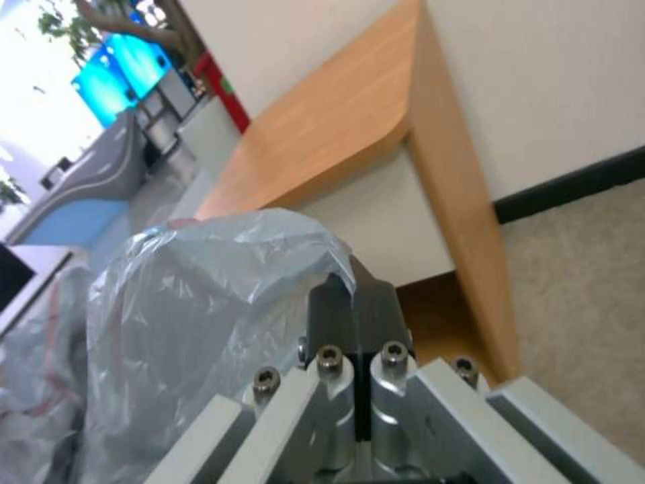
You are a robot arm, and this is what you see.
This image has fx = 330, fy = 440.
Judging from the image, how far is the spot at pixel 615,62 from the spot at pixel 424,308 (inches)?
Roughly 17.3 in
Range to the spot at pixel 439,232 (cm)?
Roughly 35.9 cm
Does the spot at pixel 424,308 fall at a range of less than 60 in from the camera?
Yes
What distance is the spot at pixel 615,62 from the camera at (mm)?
Roughly 537 mm
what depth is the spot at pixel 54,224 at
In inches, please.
Roughly 170.1 in
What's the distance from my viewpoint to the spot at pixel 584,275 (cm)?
Roughly 59.0 cm
